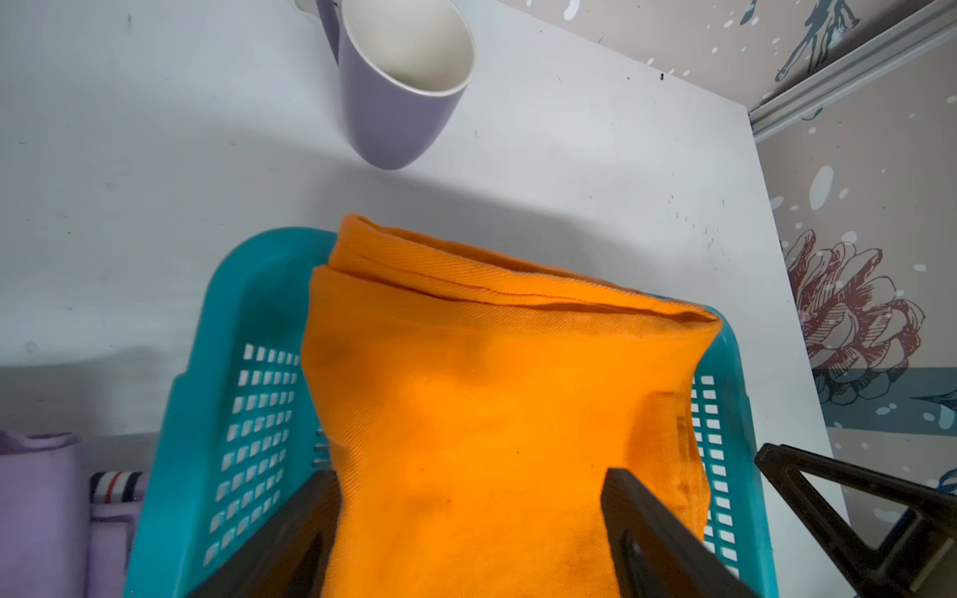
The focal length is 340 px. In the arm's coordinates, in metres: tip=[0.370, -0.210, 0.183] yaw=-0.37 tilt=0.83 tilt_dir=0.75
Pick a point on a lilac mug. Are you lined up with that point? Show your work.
Lilac mug: at (403, 44)
Spot straight below the gripper: (408, 444)
Offset right in the picture ~ -0.008 m
Offset up in the picture ~ 0.250 m
Picture right, in the arm's axes = (cos(yaw), sin(yaw)) = (cos(-0.37), sin(-0.37)) = (0.932, -0.362)
Picture up, in the arm's axes = (-sin(yaw), cos(yaw)) = (0.362, 0.932)
Move = offset right * picture right + offset up * picture up = -0.008 * (0.932, -0.362) + 0.250 * (0.362, 0.932) = (0.083, 0.236) m
Goal = tip + move = (0.370, -0.210) + (0.083, 0.236) = (0.453, 0.026) m
Distance to move = sqrt(0.083**2 + 0.236**2) = 0.250 m
Lined up (within 0.02 m)? 0.250 >= 0.02, so no
